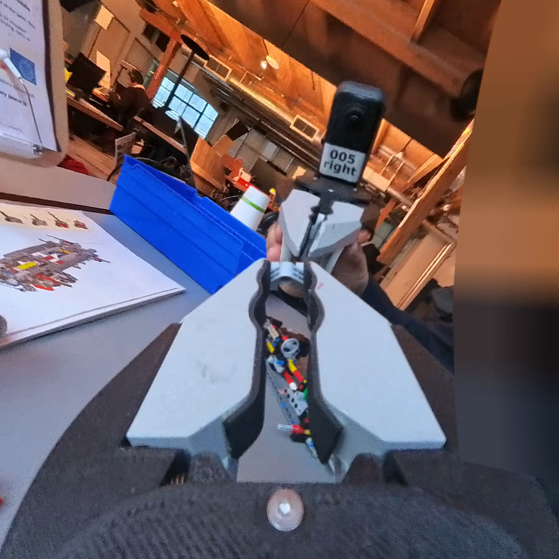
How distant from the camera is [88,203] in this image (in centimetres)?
54.9

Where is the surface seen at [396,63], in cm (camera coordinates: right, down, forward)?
(143.2, -262.7, 387.2)

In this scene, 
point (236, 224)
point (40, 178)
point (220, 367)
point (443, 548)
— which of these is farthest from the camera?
point (236, 224)

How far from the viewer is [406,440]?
0.201ft

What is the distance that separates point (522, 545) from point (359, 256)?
267mm

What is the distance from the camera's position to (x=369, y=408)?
0.068 metres

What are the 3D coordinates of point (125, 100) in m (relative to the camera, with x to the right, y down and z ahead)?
(-1.965, -2.269, 4.140)

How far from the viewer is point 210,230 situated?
1.620 feet

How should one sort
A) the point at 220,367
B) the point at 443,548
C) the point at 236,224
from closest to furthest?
the point at 443,548 → the point at 220,367 → the point at 236,224

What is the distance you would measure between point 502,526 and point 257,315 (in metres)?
0.078

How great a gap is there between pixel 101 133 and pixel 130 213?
517.0 cm

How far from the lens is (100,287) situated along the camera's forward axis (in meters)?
0.325

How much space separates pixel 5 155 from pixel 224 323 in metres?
0.391

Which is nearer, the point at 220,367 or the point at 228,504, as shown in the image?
the point at 228,504

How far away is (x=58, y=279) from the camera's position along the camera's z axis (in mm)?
295

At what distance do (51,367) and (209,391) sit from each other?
0.650ft

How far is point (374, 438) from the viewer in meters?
0.062

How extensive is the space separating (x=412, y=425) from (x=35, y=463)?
18.7 centimetres

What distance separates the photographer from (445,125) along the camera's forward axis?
12.567ft

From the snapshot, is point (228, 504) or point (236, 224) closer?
point (228, 504)

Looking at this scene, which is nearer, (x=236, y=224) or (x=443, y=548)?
(x=443, y=548)

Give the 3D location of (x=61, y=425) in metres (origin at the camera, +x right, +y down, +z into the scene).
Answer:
(-0.127, 0.086, 0.181)

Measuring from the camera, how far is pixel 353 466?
0.186 feet
